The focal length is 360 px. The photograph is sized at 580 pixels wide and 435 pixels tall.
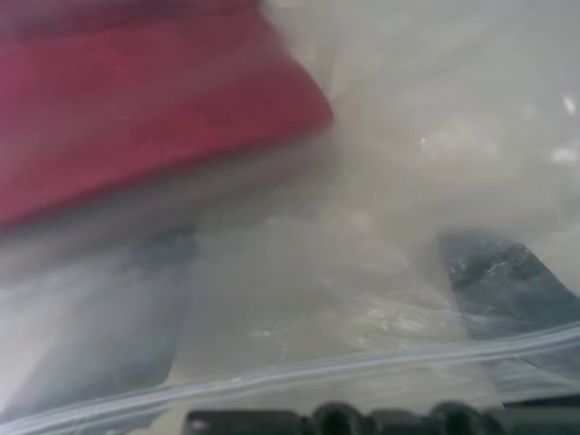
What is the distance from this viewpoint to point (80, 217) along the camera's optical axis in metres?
0.176

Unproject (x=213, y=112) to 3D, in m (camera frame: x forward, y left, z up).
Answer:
(0.182, 0.039, 0.054)

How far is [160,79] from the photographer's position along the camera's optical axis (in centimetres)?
19.4

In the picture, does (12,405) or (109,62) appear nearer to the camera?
(12,405)

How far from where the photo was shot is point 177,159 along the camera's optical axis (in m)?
0.165

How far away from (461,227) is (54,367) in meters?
0.180

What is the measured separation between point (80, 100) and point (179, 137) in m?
0.058

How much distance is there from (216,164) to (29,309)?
4.62 inches

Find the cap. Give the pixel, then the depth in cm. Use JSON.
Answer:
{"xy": [136, 109], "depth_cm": 18.5}

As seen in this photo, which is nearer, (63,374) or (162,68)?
(63,374)

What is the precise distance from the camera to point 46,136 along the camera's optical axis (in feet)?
0.595

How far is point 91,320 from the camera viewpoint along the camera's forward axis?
0.533 ft

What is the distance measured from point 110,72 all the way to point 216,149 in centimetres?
7.7

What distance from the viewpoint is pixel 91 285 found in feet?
0.556

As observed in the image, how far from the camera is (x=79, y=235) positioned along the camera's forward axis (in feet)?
0.584

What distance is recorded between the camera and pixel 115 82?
186mm

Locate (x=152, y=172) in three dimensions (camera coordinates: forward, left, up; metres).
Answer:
(0.165, 0.064, 0.021)
